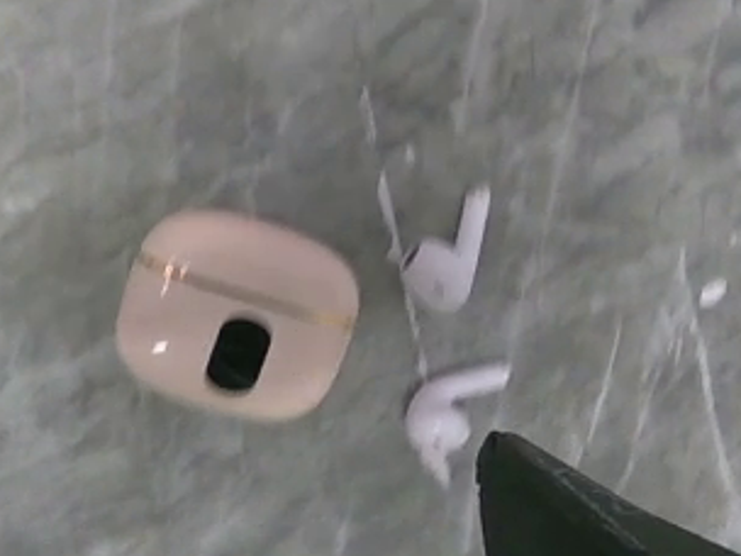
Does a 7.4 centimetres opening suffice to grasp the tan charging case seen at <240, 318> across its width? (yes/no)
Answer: Yes
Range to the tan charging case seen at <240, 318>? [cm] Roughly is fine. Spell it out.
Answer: Twenty-one centimetres
